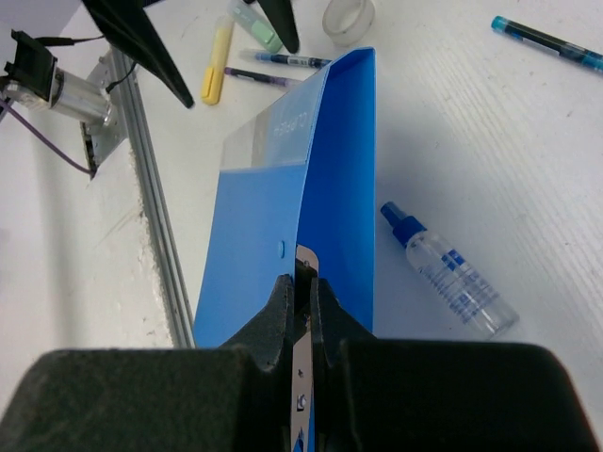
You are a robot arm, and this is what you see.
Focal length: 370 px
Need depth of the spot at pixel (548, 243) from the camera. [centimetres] 25.5
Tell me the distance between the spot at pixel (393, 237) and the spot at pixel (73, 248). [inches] 22.3
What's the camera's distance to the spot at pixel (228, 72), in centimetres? 46.6
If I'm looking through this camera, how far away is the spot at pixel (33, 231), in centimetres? 73.0
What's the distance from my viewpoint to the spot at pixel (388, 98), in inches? 13.4
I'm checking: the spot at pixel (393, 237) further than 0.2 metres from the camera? yes
